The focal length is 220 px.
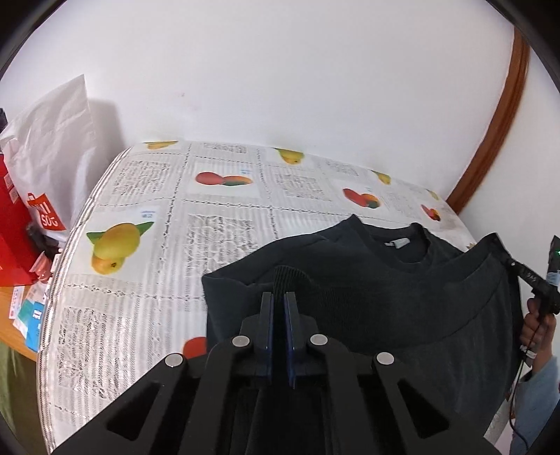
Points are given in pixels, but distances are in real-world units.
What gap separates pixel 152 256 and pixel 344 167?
401mm

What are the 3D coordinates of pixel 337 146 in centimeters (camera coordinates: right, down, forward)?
(13.1, -20.8, 42.1)

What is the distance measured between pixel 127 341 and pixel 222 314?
0.285ft

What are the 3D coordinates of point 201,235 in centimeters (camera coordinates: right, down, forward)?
(-8.1, -0.8, 22.0)

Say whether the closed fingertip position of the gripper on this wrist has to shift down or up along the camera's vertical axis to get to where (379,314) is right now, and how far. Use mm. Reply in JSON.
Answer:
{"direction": "down", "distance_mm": 38}

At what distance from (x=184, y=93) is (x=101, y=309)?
1.143ft

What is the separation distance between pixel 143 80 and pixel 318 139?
1.192ft

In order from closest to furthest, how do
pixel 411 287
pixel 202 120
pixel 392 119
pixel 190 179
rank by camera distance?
1. pixel 411 287
2. pixel 190 179
3. pixel 202 120
4. pixel 392 119

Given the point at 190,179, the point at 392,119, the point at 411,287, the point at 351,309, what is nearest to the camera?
the point at 351,309

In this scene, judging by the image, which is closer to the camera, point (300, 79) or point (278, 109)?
point (300, 79)

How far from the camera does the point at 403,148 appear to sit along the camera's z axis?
1.443 ft

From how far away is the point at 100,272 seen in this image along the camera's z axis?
0.154 meters

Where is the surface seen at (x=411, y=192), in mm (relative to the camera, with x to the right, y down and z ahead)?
(345, -130, 468)

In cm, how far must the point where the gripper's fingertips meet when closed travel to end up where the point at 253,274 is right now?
6.6

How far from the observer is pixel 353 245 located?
247mm

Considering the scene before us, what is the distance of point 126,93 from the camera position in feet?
0.795

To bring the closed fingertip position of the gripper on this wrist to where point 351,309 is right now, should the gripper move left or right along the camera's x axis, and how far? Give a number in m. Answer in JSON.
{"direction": "right", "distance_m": 0.069}

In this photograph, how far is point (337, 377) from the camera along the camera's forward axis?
2.19 inches

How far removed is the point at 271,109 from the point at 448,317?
0.441 meters

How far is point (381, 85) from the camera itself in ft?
1.030

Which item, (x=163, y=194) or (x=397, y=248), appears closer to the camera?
(x=163, y=194)

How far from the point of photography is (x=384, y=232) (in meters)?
0.291

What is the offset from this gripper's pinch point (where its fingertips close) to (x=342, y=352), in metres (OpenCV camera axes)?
(0.024, 0.005, -0.063)

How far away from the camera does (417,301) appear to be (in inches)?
8.57

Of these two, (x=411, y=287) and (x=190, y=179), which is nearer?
(x=411, y=287)

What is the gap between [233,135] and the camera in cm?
36.6

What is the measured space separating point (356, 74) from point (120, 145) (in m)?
0.479
